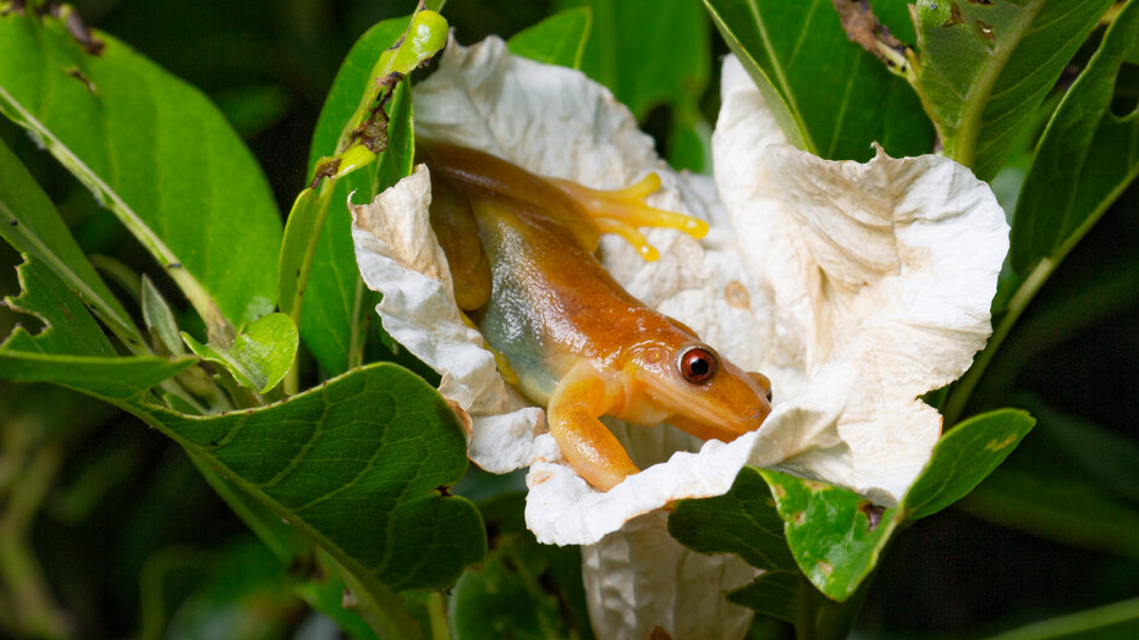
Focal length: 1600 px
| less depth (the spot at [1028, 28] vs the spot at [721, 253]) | the spot at [1028, 28] |
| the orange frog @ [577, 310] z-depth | 6.1in |
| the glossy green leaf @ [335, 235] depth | 6.3in |
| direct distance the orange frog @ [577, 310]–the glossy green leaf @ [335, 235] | 1.0in |
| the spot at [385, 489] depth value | 5.6in |
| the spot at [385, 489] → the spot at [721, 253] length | 1.7in |
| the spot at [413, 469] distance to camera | 5.5in |
